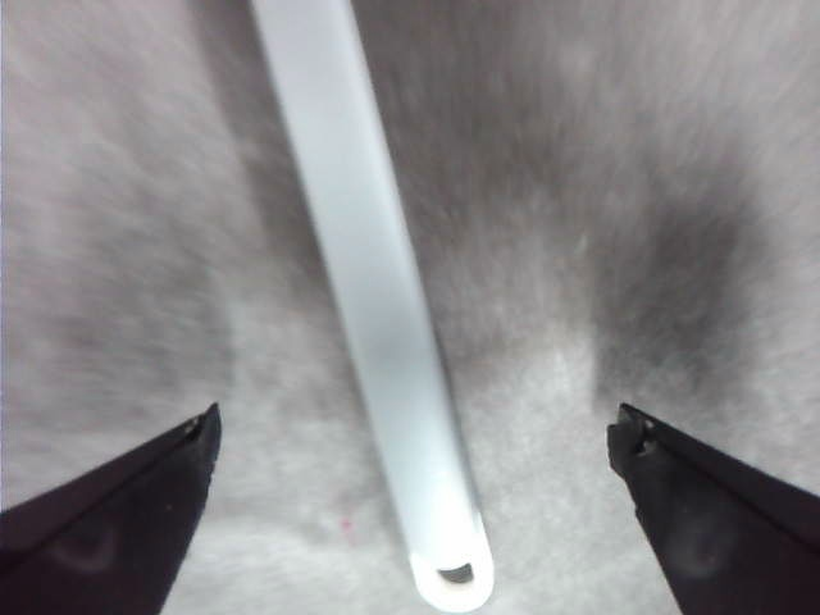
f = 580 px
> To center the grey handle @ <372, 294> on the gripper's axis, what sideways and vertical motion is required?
1.1 cm left, 2.8 cm up.
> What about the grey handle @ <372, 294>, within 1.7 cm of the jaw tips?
No.
